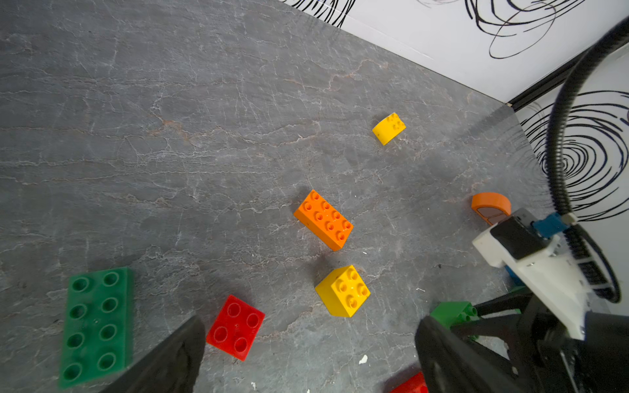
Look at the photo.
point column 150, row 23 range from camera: 266mm.
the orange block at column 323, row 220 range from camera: 242mm.
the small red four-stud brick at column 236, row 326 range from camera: 158mm.
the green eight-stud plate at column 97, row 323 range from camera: 145mm.
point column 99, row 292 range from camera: 150mm.
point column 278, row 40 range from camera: 346mm.
